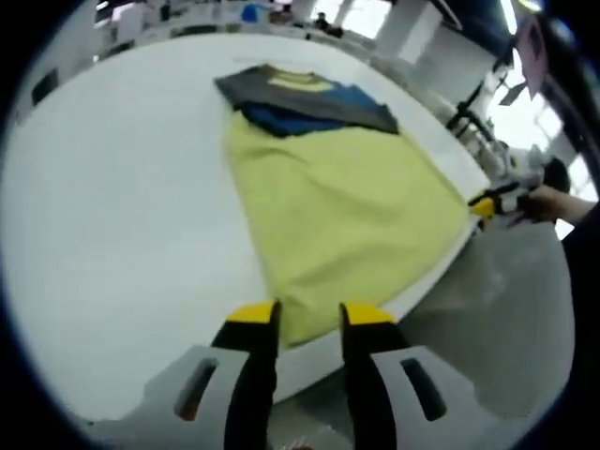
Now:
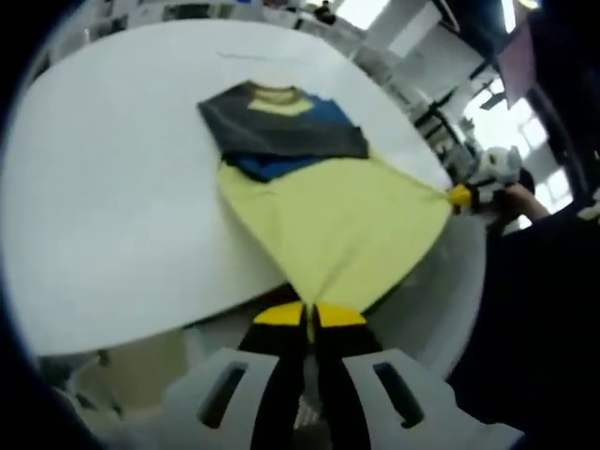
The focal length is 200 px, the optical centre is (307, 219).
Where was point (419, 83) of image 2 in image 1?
[437, 90]
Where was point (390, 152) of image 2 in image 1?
[440, 157]
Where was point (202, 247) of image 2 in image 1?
[218, 313]
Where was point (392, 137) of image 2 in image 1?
[436, 141]
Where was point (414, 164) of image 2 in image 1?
[463, 170]
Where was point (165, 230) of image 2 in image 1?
[157, 283]
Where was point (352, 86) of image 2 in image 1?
[381, 89]
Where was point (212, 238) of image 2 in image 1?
[235, 298]
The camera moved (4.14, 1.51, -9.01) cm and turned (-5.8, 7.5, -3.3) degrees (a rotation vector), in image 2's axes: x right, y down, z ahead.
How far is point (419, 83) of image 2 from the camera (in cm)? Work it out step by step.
Same point in image 1: (437, 90)
Lens distortion: too large to triangulate
Depth by eye ≈ 329.4 cm
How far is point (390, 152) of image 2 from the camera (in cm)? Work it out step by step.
Same point in image 1: (440, 157)
Lens distortion: too large to triangulate
Depth by eye ≈ 47.8 cm
